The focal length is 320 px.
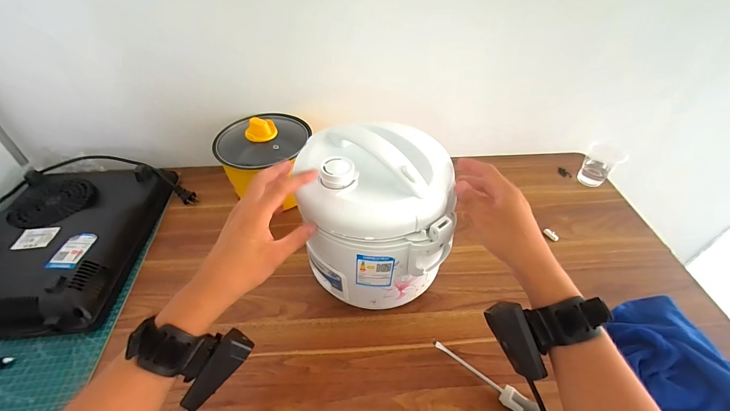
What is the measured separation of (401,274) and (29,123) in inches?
30.89

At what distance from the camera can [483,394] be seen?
1.295ft

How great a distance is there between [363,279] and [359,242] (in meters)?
0.072

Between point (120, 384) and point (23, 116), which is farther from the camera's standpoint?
point (23, 116)

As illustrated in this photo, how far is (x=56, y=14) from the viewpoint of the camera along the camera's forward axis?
60.2cm

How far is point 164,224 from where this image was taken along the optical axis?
2.029 ft

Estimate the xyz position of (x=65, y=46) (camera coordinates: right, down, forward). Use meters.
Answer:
(-0.571, -0.304, 0.623)

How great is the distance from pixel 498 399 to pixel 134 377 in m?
0.387

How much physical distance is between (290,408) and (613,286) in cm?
53.5

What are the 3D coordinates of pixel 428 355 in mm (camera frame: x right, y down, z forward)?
(88, 205, 433)

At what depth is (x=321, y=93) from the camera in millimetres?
860

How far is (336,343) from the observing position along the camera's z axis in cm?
45.1

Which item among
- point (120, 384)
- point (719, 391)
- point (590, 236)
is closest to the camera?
point (120, 384)

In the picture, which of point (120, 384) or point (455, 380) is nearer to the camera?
point (120, 384)

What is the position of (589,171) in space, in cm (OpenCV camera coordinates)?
(48.7, -7.3, 68.7)

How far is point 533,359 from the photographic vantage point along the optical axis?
11.60 inches

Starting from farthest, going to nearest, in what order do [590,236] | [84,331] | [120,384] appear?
[590,236] > [84,331] > [120,384]

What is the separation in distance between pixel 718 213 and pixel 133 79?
180.3cm

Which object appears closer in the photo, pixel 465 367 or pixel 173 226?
pixel 465 367

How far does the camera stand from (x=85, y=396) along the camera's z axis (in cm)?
25.4

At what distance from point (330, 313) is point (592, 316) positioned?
0.331 m

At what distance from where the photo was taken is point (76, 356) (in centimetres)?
45.0

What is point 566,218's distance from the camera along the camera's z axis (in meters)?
0.623
